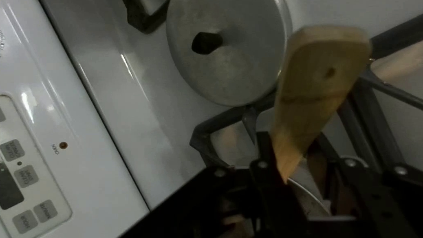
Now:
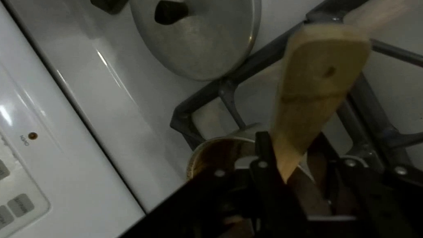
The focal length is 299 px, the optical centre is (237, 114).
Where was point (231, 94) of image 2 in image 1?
[253, 120]
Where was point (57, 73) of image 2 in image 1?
[88, 84]
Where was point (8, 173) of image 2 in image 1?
[37, 179]
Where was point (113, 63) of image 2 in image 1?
[140, 77]
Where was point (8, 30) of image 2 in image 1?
[51, 42]
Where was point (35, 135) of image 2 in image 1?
[65, 144]
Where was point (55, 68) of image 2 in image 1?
[86, 80]
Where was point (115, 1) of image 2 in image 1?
[150, 22]
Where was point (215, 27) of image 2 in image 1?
[246, 59]
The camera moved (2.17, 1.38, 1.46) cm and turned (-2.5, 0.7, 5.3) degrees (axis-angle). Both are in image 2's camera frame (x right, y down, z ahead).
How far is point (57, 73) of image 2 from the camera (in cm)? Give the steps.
Match in image 1: (88, 84)
Lens distortion: small
Corrected for the turn = (88, 84) rotated by (2.5, -0.7, -5.3) degrees = (80, 85)
Shift in x = 80 − 57 = 23 px
Pixels from centre = 80 − 237 = -157 px
Depth = (focal length × move right − pixels from centre × move ahead) ÷ shift = (299 × 2.17 − (-157) × 1.46) ÷ 23 = (648.83 − (-229.22)) ÷ 23 = 878.05 ÷ 23 = 38.2 cm
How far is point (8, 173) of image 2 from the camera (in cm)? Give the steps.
Match in image 1: (37, 179)
Lens distortion: small
Corrected for the turn = (37, 179) rotated by (2.5, -0.7, -5.3) degrees = (40, 184)
Shift in x = 40 − 8 = 32 px
Pixels from centre = 40 − 237 = -197 px
Depth = (focal length × move right − pixels from centre × move ahead) ÷ shift = (299 × 2.17 − (-197) × 1.46) ÷ 32 = (648.83 − (-287.62)) ÷ 32 = 936.45 ÷ 32 = 29.3 cm
